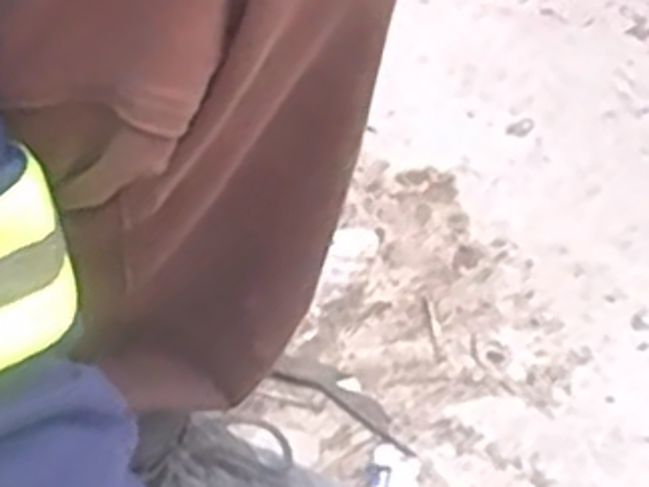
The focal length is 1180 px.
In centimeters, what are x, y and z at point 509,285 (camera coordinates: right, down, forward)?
(11.9, 2.7, 74.7)

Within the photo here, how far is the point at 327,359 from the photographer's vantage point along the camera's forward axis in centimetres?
71.9

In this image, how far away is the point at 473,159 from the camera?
82.0 cm

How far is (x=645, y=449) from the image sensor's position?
0.66m

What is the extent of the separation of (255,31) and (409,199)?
0.51 metres

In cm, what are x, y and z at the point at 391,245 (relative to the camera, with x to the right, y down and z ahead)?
(4.5, 0.2, 77.2)

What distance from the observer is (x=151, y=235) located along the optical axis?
37.4cm

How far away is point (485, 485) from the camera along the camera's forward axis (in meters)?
0.66

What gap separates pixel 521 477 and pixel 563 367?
0.258 ft

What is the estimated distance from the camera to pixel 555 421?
2.234 feet

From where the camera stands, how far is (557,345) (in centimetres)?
71.4

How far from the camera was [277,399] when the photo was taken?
705mm

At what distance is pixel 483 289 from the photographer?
2.453 feet

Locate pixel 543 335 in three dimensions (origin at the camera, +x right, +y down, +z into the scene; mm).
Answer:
(136, 57, 719)
